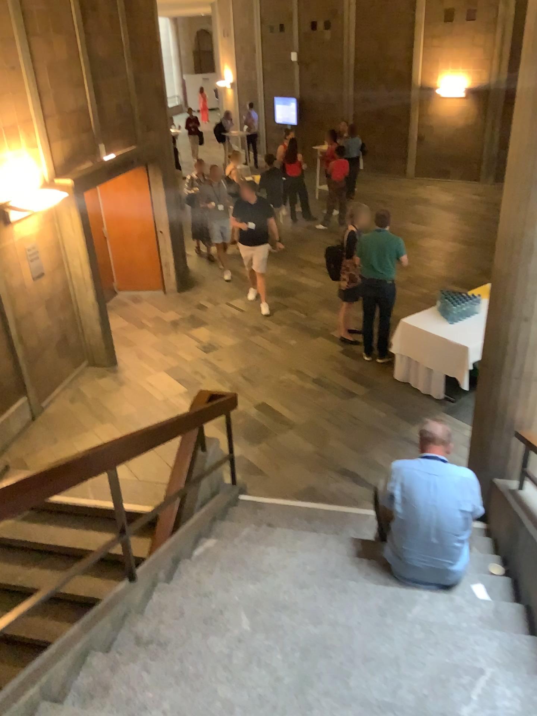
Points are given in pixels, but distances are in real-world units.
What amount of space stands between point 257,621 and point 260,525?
1303 millimetres

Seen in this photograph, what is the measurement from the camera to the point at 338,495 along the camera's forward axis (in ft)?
15.5

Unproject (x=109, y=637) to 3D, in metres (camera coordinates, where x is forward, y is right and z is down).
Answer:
(2.58, -0.69, 1.25)

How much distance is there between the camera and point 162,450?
3115 mm

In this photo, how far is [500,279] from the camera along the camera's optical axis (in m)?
3.85

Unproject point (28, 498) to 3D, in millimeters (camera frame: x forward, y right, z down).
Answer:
(2127, -858, 529)

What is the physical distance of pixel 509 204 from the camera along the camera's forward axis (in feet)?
12.2

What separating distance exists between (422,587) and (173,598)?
1343 mm

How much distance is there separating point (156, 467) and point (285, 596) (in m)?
0.98

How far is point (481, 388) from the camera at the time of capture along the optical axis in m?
4.19

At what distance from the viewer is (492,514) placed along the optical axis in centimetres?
417

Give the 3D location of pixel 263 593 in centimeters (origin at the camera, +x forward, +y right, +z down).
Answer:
(320, -2, 131)

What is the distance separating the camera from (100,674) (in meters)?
2.38

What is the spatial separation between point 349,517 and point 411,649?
1724 millimetres

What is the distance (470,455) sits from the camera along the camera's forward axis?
441cm

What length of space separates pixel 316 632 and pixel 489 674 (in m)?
0.77

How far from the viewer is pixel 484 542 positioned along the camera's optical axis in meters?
3.73
